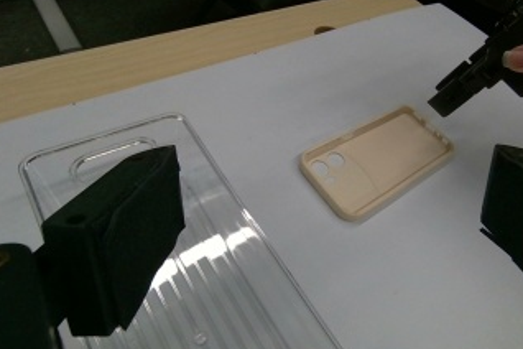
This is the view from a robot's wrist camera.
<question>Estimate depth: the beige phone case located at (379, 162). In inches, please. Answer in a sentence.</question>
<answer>Seen from the camera, the beige phone case located at (379, 162) lies at a depth of 14.3 inches.</answer>
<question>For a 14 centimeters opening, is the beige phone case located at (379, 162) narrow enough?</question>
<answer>yes</answer>
